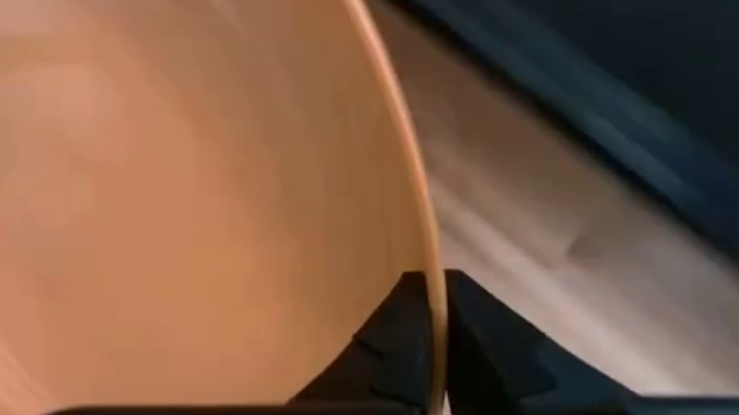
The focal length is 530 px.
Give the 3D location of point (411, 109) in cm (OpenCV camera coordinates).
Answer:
(1.6, -3.8, 20.3)

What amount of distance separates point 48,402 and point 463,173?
6.25 inches

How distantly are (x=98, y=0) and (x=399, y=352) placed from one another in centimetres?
11.5

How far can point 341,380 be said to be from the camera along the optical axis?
0.063 meters

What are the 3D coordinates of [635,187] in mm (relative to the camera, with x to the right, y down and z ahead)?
(92, -7, 179)

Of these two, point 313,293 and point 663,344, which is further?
point 663,344

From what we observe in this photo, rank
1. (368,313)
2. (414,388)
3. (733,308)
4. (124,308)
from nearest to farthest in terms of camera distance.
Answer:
(414,388) < (368,313) < (124,308) < (733,308)

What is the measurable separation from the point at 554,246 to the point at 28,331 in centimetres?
17.8

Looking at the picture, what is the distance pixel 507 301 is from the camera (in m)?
0.206

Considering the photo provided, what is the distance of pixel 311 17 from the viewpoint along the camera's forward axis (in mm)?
110

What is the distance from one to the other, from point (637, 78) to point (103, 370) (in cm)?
19.1

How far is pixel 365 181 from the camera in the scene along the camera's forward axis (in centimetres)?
11.7

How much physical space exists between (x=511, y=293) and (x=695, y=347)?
6.6 cm

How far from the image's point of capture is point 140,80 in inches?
5.26

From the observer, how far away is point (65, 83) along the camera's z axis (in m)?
0.139

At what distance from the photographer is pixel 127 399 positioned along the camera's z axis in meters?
0.157

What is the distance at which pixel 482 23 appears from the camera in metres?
0.179

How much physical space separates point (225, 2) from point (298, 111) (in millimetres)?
29

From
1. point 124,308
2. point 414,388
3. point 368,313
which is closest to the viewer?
point 414,388

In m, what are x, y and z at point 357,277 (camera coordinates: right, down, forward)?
(-0.003, 0.017, 0.125)

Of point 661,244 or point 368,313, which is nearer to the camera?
point 368,313

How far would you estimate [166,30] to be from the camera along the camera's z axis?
0.414 ft
